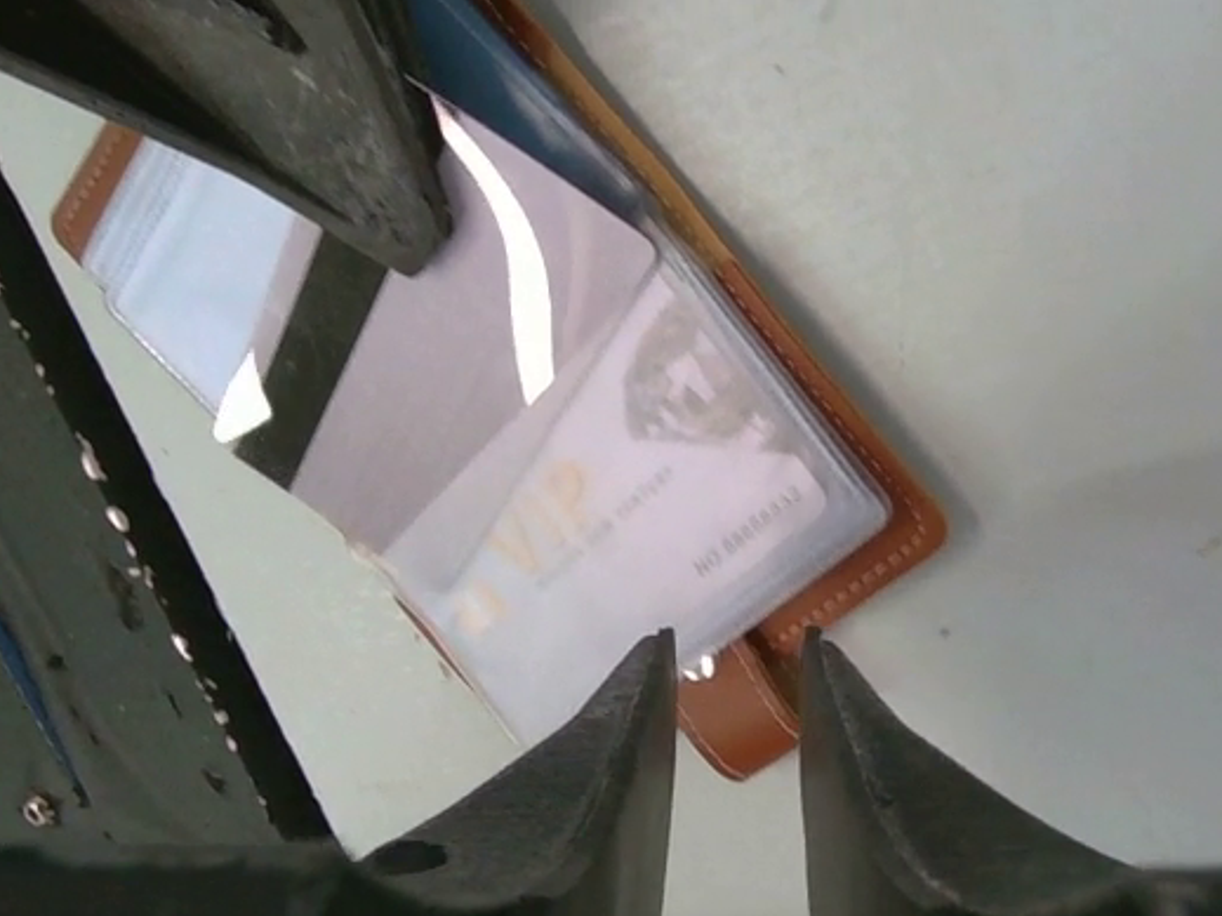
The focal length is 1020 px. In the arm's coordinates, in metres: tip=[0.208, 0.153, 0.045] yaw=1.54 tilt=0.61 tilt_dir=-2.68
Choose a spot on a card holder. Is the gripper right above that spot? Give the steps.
Card holder: at (740, 724)
Where the gripper would land: (780, 593)
Gap right in the image ≈ -0.008 m
Gap up in the image ≈ -0.027 m
Image right, in the arm's axes = (cos(yaw), sin(yaw)) = (cos(1.54), sin(1.54)) = (0.031, 1.000)
Image up, in the arm's axes = (-sin(yaw), cos(yaw)) = (-1.000, 0.031)
Move = gap right * image right + gap up * image up = -0.008 * (0.031, 1.000) + (-0.027) * (-1.000, 0.031) = (0.027, -0.009) m
Goal = tip + move = (0.208, 0.153) + (0.027, -0.009) = (0.235, 0.144) m
Length of the move = sqrt(0.027^2 + (-0.009)^2) = 0.028 m
Lined up (within 0.02 m)? 0.028 >= 0.02, so no
